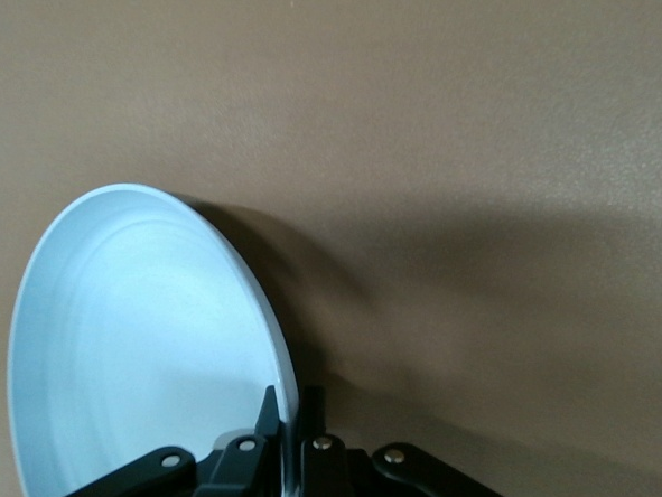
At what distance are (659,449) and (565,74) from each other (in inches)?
4.44

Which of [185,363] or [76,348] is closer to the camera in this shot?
[185,363]

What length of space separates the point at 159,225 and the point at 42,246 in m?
0.062

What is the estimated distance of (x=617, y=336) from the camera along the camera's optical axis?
0.419 feet

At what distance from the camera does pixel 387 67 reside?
155 mm

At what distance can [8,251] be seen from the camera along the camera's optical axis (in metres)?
0.275

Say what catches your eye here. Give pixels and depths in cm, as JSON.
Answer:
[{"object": "light blue plate", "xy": [143, 340], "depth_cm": 20.8}]

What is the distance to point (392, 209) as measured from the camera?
15.7 centimetres

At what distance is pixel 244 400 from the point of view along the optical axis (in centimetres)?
18.3

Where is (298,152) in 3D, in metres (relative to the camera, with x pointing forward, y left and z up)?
(0.174, 0.013, 0.038)

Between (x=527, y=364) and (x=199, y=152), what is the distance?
0.158 m

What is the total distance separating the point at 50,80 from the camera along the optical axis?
0.246 metres

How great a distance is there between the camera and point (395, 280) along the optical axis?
15.8cm

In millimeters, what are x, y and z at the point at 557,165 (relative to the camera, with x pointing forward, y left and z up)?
(132, -69, 25)

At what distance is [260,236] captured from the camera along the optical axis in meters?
0.185

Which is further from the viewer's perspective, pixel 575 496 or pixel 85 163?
pixel 85 163

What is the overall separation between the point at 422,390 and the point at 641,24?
130 millimetres

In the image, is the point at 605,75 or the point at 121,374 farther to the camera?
the point at 121,374
